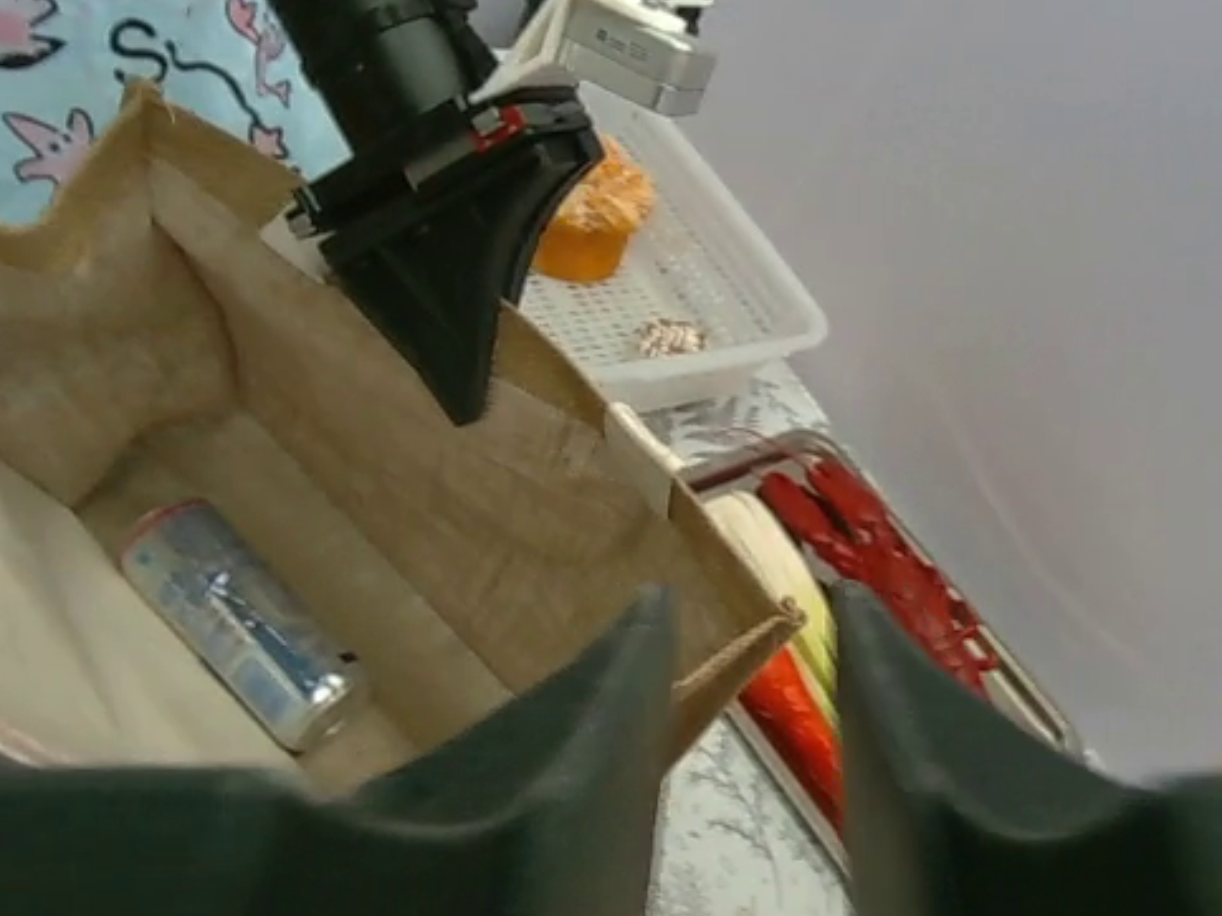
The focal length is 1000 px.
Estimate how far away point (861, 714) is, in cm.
9.9
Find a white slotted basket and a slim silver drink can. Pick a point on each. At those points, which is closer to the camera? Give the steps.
White slotted basket: pixel (712, 292), depth: about 82.7 cm
Slim silver drink can: pixel (236, 613), depth: about 47.8 cm
Depths: 47.8 < 82.7
Closer: slim silver drink can
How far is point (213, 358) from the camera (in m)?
0.473
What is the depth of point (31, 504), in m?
0.456
